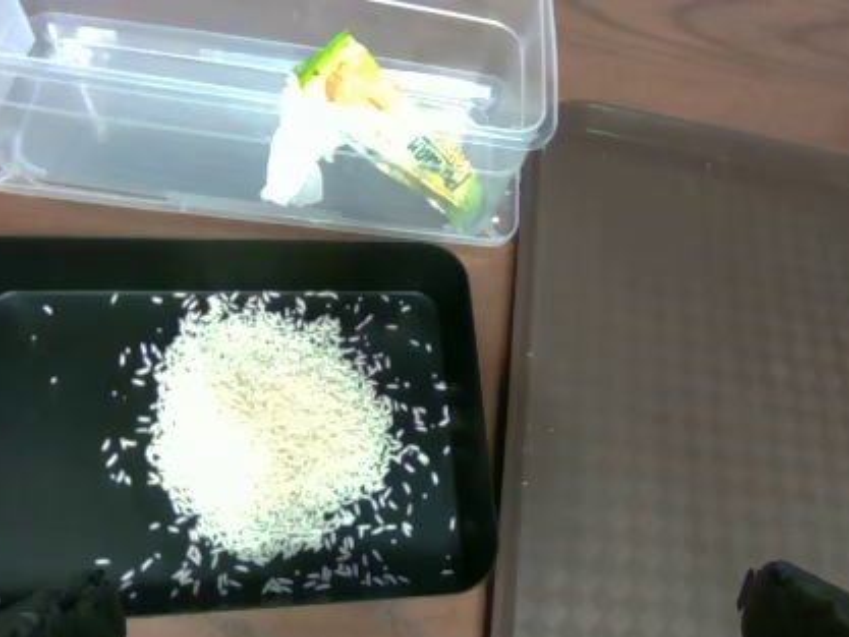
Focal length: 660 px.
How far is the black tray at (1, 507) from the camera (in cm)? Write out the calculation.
True span ≈ 18.7 cm
Edges: (149, 241), (176, 610)
Span in the image = √((176 − 149)² + (610 − 241)²) = 370 px
Distance = focal length × true span ÷ span in the image = 660 × 18.7 ÷ 370 = 33.4 cm
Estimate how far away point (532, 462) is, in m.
0.365
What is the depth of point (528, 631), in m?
0.331
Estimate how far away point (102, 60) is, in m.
0.422
